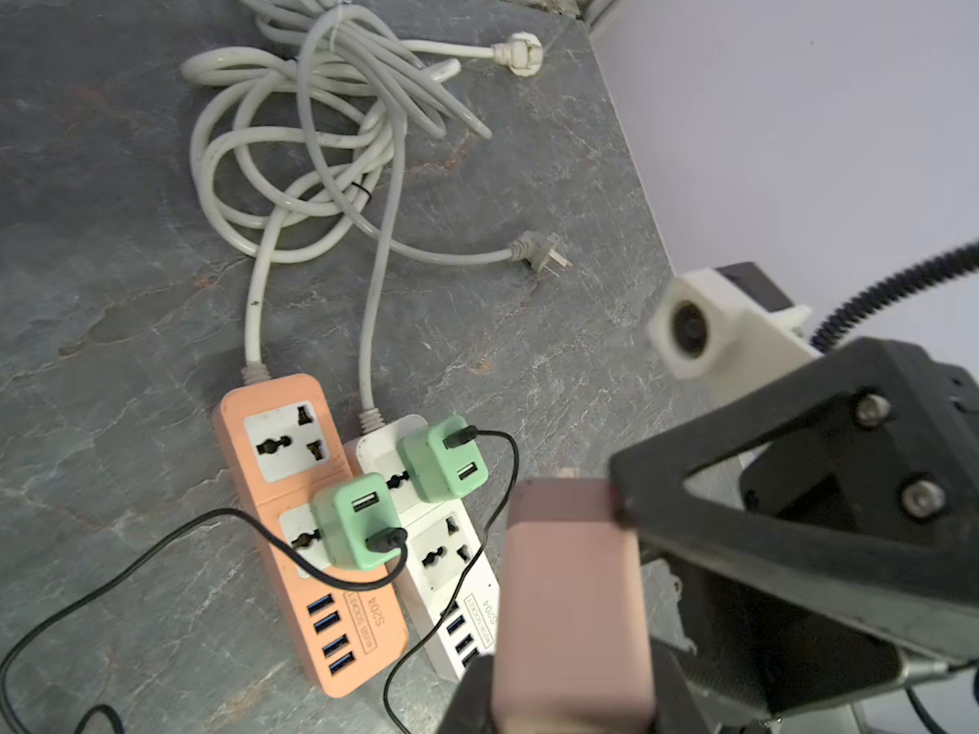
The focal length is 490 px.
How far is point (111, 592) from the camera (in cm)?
22.7
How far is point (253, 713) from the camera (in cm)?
25.4
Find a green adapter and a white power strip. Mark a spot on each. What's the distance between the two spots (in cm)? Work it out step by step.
Green adapter: at (447, 469), depth ≈ 26.6 cm
White power strip: at (443, 539), depth ≈ 30.7 cm
Offset across the image ≈ 4.7 cm
Depth offset = 30.7 - 26.6 = 4.1 cm
Straight-line distance = √(offset across the image² + depth offset²) = √(4.7² + 4.1²) = 6.2 cm
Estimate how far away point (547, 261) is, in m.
0.437
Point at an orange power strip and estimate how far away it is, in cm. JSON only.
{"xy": [274, 424], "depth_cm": 25.6}
